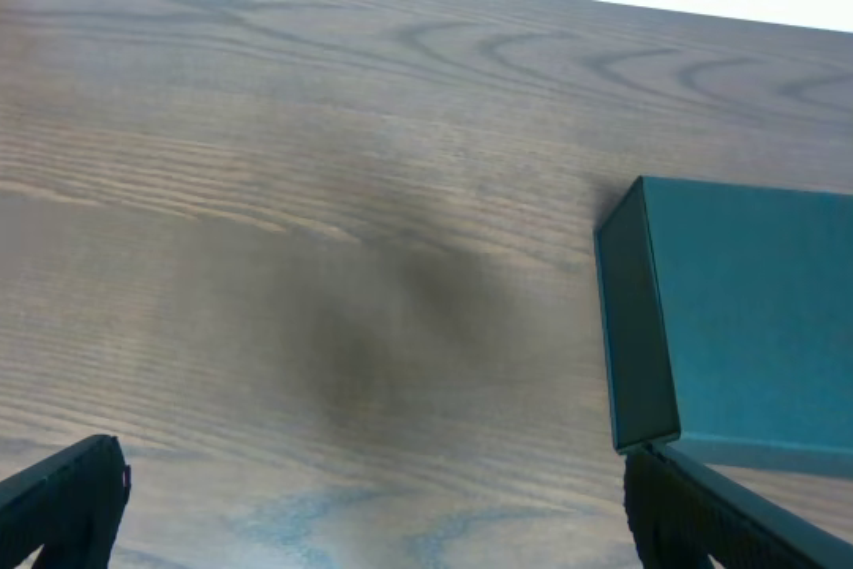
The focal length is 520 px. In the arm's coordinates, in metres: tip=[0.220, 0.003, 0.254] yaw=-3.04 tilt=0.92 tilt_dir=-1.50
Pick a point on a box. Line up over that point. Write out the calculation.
Box: pixel (738, 263)
Spot straight below the gripper: (357, 517)
Error right in the picture: about 0.241 m
Error up in the picture: about 0.147 m
Picture right, in the arm's axes = (cos(yaw), sin(yaw)) = (cos(-3.04), sin(-3.04)) = (-0.995, -0.101)
Picture up, in the arm's axes = (-sin(yaw), cos(yaw)) = (0.101, -0.995)
Move = error right * picture right + error up * picture up = 0.241 * (-0.995, -0.101) + 0.147 * (0.101, -0.995) = (-0.225, -0.171) m
New position = tip + move = (0.220, 0.003) + (-0.225, -0.171) = (-0.005, -0.168) m
Distance to move = sqrt((-0.225)^2 + (-0.171)^2) = 0.283 m
Lined up already (within 0.02 m)? 0.283 >= 0.02, so no
